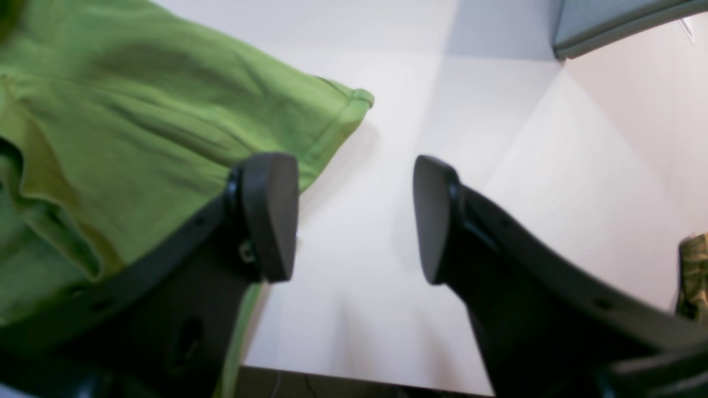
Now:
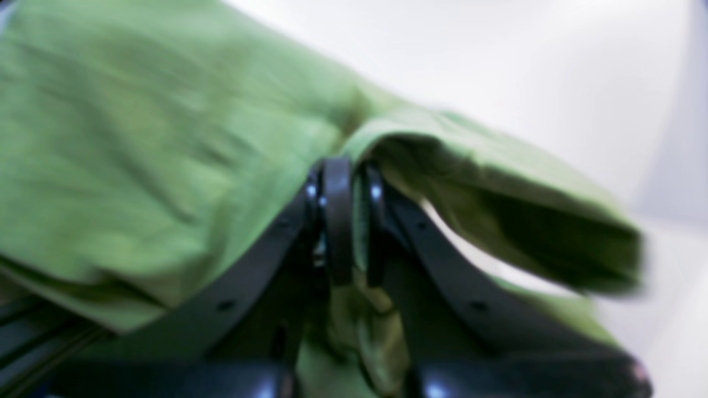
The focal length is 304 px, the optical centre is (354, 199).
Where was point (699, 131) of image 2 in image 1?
out of view
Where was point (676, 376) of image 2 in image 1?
[530, 218]
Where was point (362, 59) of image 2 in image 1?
out of view
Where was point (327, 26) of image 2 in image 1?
out of view
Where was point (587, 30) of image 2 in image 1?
out of view
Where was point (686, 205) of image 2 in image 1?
[513, 54]
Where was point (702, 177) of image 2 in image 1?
[525, 26]
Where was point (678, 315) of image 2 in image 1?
[522, 161]
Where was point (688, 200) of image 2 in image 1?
[514, 50]
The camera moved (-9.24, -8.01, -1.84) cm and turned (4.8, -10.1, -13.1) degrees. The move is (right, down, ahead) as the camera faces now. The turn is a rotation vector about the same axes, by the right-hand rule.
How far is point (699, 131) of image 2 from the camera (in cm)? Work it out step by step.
In image 1: out of view, so can't triangulate
Depth by eye ≈ 30.4 cm
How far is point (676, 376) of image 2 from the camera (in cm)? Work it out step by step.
In image 1: (530, 218)
Lens distortion: too large to triangulate
Depth by eye ≈ 27.8 cm
